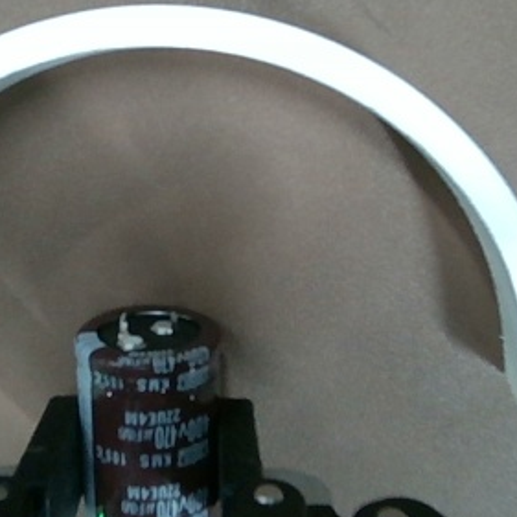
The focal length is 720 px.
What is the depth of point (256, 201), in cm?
15.5
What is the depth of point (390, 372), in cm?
16.2
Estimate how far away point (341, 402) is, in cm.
16.4
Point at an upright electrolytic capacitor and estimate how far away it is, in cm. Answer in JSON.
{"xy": [146, 435], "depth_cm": 13.7}
